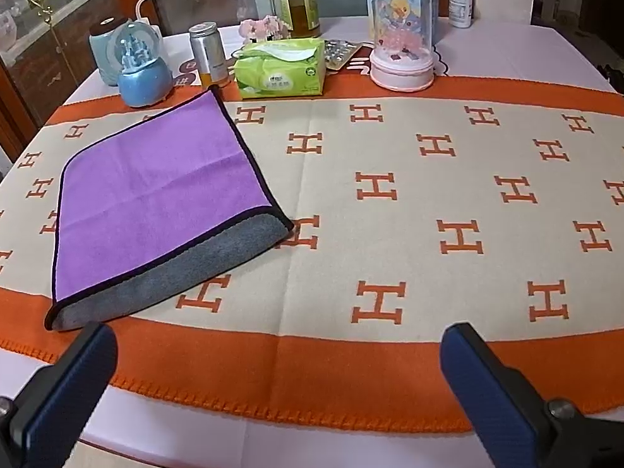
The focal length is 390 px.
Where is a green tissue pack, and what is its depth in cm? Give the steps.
Location: (275, 67)
Edge pixels: (233, 70), (325, 66)
Size in pixels = √((325 - 233)² + (70 - 66)²) = 92 px
Physical size ≈ 14.2 cm
Depth = focal length × physical size / size in pixels = 390 × 14.2 / 92 = 60.2 cm
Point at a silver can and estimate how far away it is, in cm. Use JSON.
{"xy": [205, 38], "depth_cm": 59.3}
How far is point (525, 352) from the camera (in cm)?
28.0
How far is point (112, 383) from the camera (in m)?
0.324
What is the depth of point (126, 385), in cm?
32.2
